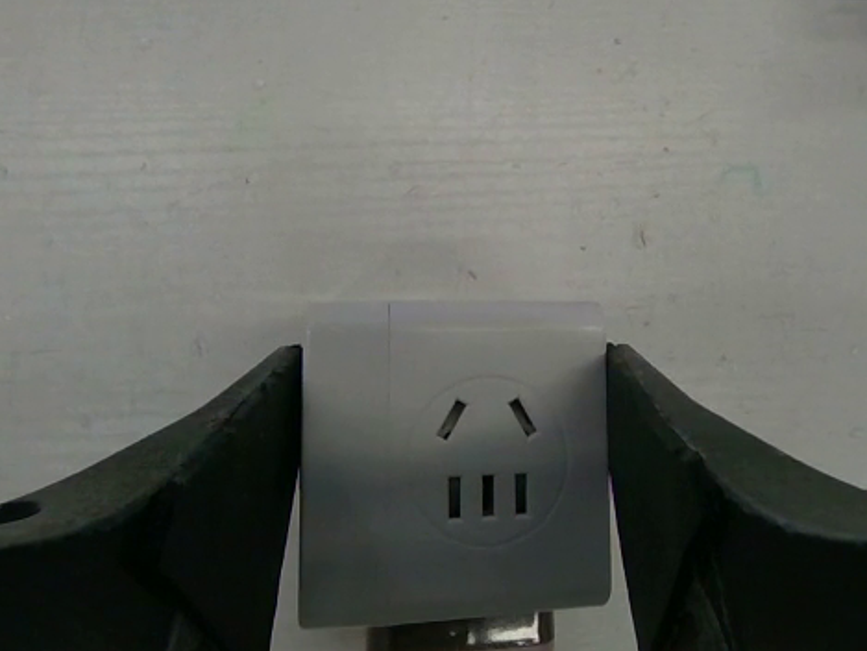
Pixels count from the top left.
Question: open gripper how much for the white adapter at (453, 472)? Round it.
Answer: To grasp the white adapter at (453, 472), the gripper must open about 0.06 m.

